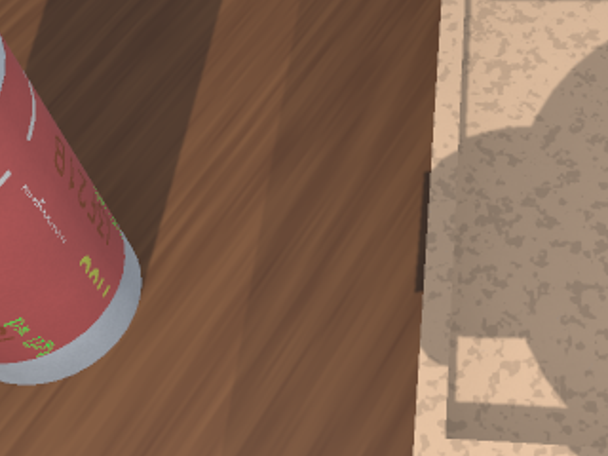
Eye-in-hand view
**Nearer to camera: pixel (257, 19), or pixel (517, 382)?**
pixel (517, 382)

**How far away does pixel (308, 78) sit from the point where this was shot in cm? No need to be exact. Spell it out.**
twenty-seven centimetres

**Give me the depth of pixel (236, 42). I need it in cm. No need to be exact. Spell it out.**
twenty-eight centimetres

